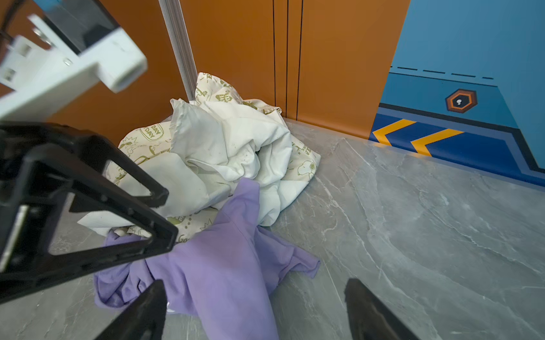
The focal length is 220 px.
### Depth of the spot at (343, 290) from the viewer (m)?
I'd say 0.31 meters.

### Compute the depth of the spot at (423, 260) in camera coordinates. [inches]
The depth is 13 inches.

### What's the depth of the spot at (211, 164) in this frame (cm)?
Roughly 35 centimeters from the viewpoint.

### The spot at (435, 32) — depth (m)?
Roughly 0.40 meters from the viewpoint.

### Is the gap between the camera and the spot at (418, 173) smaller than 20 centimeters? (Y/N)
N

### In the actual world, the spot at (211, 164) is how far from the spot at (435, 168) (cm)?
They're about 45 centimeters apart.

